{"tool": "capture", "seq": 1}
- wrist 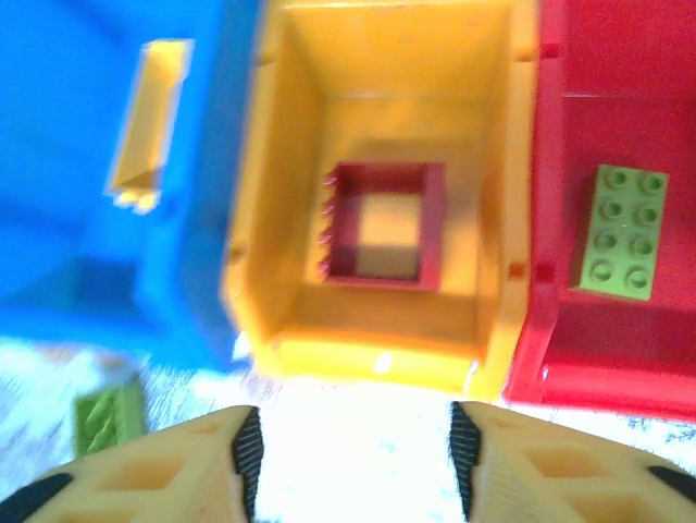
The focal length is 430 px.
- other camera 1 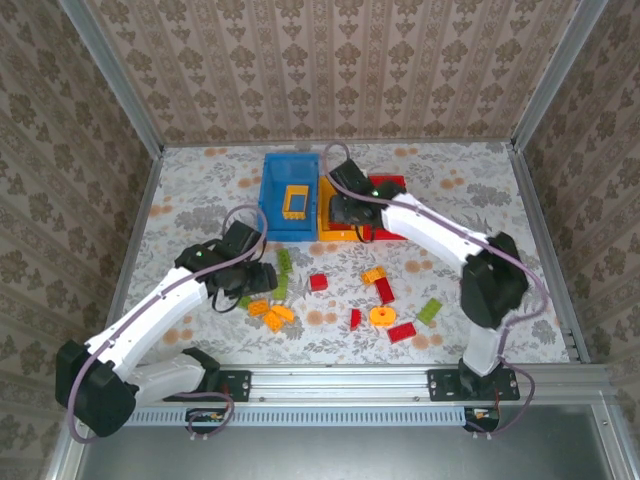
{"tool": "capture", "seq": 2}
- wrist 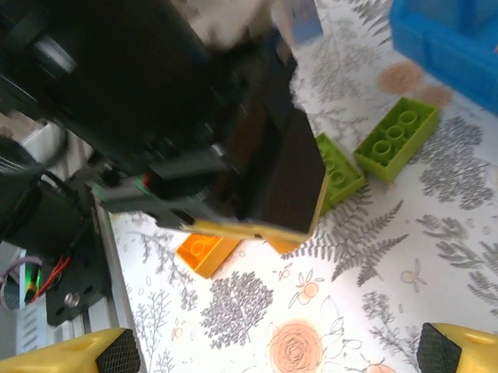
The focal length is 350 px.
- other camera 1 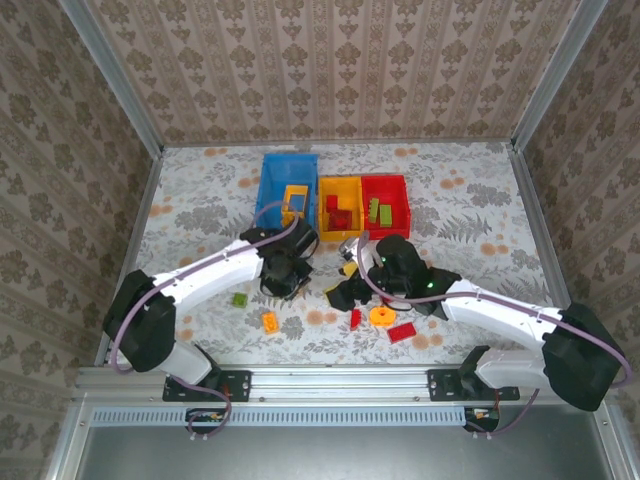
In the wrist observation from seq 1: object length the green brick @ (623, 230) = 6.4 cm
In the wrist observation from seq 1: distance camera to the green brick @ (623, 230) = 20.5 cm
